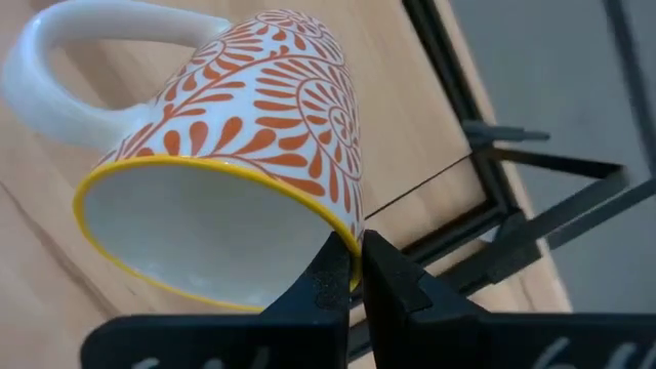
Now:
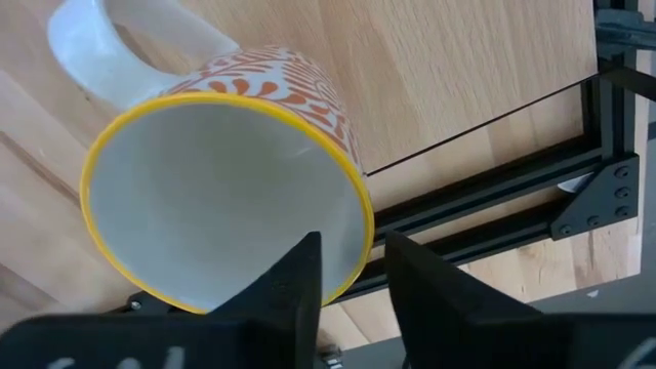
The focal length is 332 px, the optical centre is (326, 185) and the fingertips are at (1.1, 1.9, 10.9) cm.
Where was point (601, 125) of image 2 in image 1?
[492, 189]
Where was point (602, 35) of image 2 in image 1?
[470, 133]
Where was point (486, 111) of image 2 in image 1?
[413, 180]
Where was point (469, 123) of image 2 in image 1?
[405, 189]
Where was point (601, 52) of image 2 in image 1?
[473, 142]
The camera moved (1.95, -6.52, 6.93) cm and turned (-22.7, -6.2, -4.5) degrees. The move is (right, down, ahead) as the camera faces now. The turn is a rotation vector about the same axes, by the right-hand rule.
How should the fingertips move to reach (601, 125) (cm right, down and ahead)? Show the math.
Match in image 1: (492, 189)
Lens distortion: small
Corrected for the turn = (492, 189) rotated by (22.7, 6.2, 4.5) degrees = (559, 64)
Shift in y = 64 - 125 = -61 px
Pixels from centre = 64 - 185 = -121 px
Depth = (focal length * move down - pixels from centre * move ahead) / shift = (332 * (-6.52) - (-121) * 6.93) / (-61) = (-2164.64 - (-838.53)) / (-61) = -1326.11 / (-61) = 21.7 cm
Right of the camera ~ 18.3 cm
Down from the camera ~ -4.0 cm
From the fingertips = (right, down, depth) - fingertips = (18.3, -4.0, 21.7) - (1.1, 1.9, 10.9) = (17.2, -5.9, 10.8) cm
If I closed now, would that point be between the fingertips? no
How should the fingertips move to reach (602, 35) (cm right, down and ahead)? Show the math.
Match in image 1: (470, 133)
Lens distortion: small
Corrected for the turn = (470, 133) rotated by (22.7, 6.2, 4.5) degrees = (553, -11)
Shift in x = 553 - 602 = -49 px
Pixels from centre = 553 - 326 = 227 px
Depth = (focal length * move right - pixels from centre * move ahead) / shift = (332 * 1.95 - 227 * 6.93) / (-49) = (647.4 - 1573.11) / (-49) = -925.71 / (-49) = 18.9 cm
Right of the camera ~ 16.0 cm
Down from the camera ~ -8.6 cm
From the fingertips = (right, down, depth) - fingertips = (16.0, -8.6, 18.9) - (1.1, 1.9, 10.9) = (14.9, -10.5, 8.0) cm
If I closed now, would that point be between the fingertips? no
